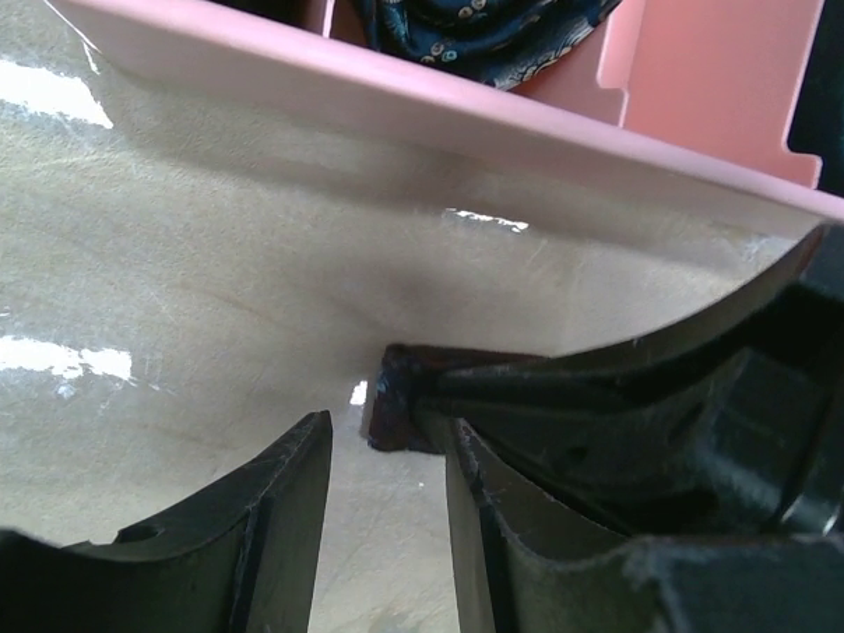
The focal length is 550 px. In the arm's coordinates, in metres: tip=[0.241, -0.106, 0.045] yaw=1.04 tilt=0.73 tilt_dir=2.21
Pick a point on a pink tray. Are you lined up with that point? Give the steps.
Pink tray: at (303, 70)
Where the gripper would land if lowered vertically: (354, 393)
Offset right in the picture ≈ -0.026 m
Offset up in the picture ≈ 0.076 m
Picture right, in the arm's axes = (cos(yaw), sin(yaw)) = (cos(1.04), sin(1.04)) = (0.506, 0.862)
Picture up, in the arm's axes = (-sin(yaw), cos(yaw)) = (-0.862, 0.506)
Move = offset right × picture right + offset up × picture up = -0.026 × (0.506, 0.862) + 0.076 × (-0.862, 0.506) = (-0.079, 0.016) m
Target = tip + move = (0.241, -0.106) + (-0.079, 0.016) = (0.162, -0.090) m
Length of the move = √((-0.079)² + 0.016²) = 0.081 m
Lined up (within 0.02 m)? 0.081 ≥ 0.02, so no
